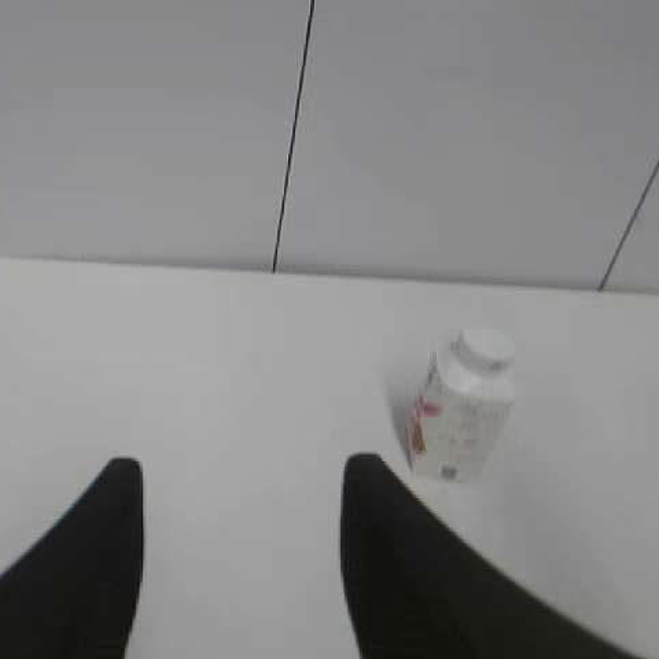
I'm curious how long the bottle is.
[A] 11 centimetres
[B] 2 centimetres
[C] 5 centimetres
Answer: A
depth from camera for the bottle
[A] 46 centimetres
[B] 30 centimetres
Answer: A
